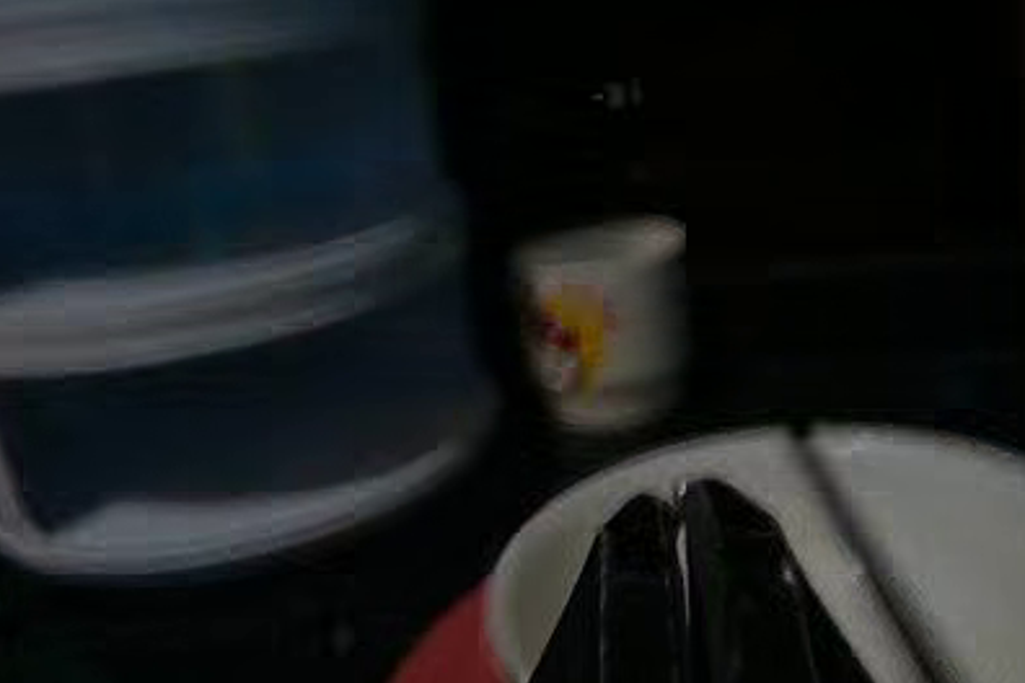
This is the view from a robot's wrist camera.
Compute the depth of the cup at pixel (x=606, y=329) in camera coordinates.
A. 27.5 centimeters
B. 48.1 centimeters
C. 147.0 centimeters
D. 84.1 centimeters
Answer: B.
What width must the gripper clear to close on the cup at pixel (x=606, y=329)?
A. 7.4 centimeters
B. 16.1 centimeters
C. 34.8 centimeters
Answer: A.
